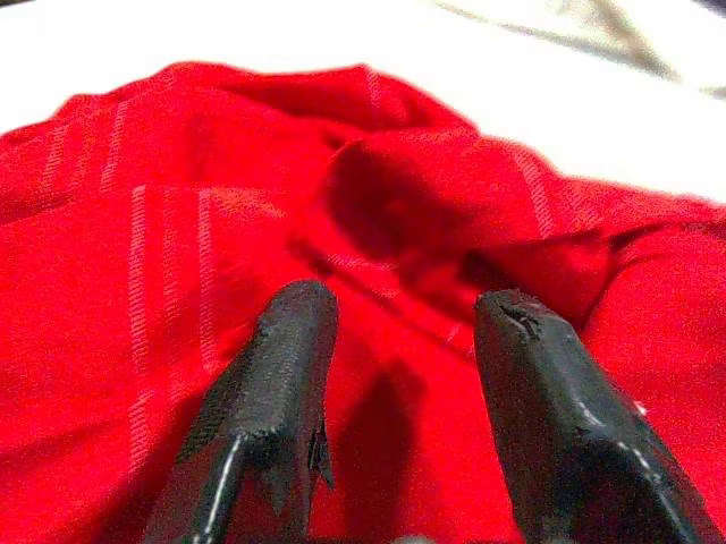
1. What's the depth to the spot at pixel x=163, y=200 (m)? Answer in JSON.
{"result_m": 0.114}
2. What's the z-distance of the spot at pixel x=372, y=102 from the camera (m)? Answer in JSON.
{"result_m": 0.153}
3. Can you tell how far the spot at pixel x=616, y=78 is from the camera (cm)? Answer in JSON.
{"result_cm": 33.4}
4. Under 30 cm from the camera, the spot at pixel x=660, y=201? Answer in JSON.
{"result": true}
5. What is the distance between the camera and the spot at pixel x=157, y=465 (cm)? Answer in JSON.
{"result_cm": 9.6}
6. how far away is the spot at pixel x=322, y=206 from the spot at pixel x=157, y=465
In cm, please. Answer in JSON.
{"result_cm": 8.3}
